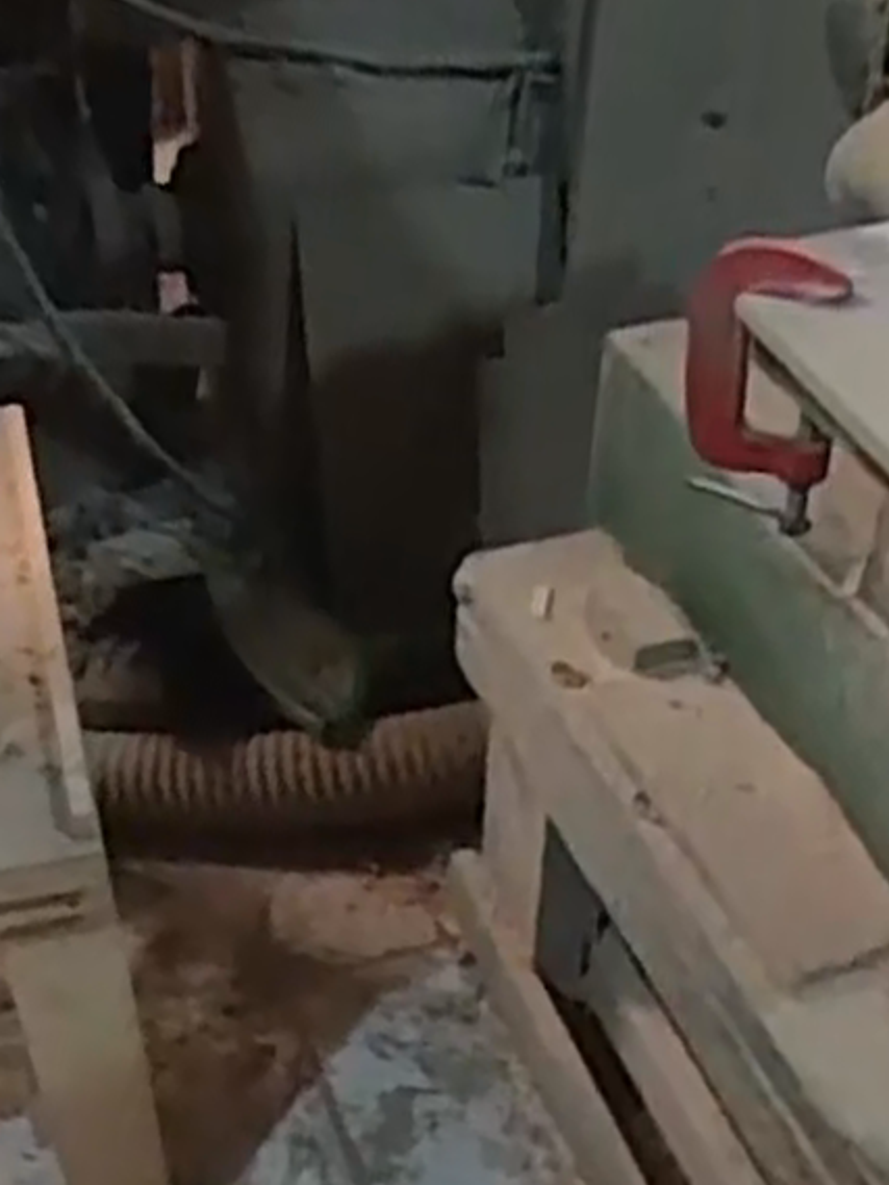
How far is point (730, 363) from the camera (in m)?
0.523
